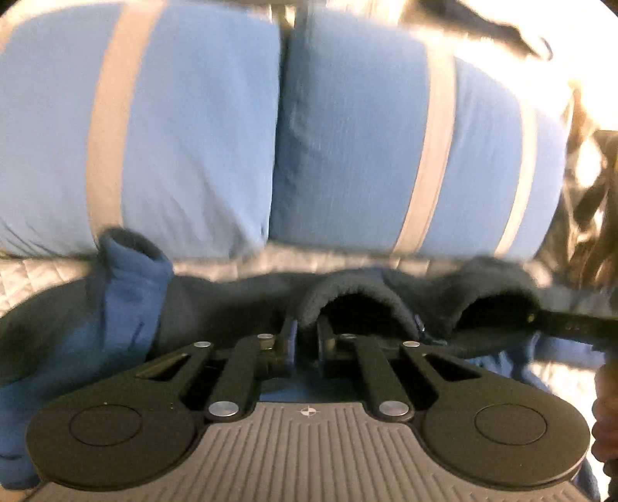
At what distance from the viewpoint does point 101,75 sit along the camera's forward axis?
7.22 inches

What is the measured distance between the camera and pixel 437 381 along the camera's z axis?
0.223 feet

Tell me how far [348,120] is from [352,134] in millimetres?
17

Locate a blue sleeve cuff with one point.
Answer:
(131, 263)

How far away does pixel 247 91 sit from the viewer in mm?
260

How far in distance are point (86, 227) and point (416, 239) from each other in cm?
42.0

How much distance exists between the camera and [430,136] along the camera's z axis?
31.5 cm

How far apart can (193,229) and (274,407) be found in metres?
0.27

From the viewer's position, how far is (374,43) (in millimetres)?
268

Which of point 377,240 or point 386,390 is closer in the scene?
point 386,390

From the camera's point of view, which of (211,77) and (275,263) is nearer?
(211,77)

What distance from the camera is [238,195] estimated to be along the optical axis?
0.29 metres

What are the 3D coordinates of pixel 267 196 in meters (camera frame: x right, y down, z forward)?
(-0.047, -0.071, 0.312)

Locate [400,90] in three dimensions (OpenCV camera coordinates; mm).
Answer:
(109, -204, 289)

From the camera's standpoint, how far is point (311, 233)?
1.166ft

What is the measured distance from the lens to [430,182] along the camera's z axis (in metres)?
0.34

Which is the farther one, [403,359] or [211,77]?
[211,77]

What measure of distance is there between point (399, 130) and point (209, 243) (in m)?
0.26
